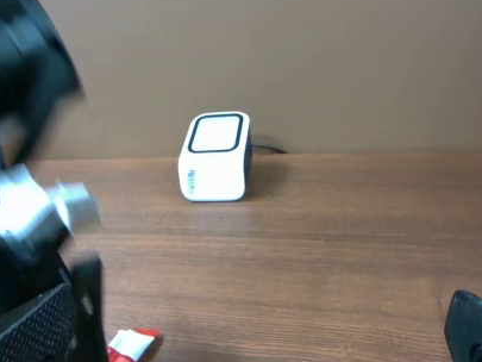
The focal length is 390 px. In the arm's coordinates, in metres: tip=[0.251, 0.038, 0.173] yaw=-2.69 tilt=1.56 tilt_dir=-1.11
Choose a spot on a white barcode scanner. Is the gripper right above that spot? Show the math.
White barcode scanner: pixel (214, 156)
Spot straight below the gripper: below the picture
Gap right in the picture ≈ -0.078 m
Gap up in the picture ≈ 0.394 m
Picture right, in the arm's axes = (cos(yaw), sin(yaw)) = (cos(-2.69), sin(-2.69)) = (-0.900, -0.436)
Picture up, in the arm's axes = (-sin(yaw), cos(yaw)) = (0.436, -0.900)
Move = gap right × picture right + gap up × picture up = -0.078 × (-0.900, -0.436) + 0.394 × (0.436, -0.900) = (0.242, -0.321) m
Target = tip + move = (0.251, 0.038) + (0.242, -0.321) = (0.493, -0.283) m
Length of the move = √(0.242² + (-0.321)²) = 0.402 m
Lined up (within 0.02 m)? 0.402 ≥ 0.02, so no
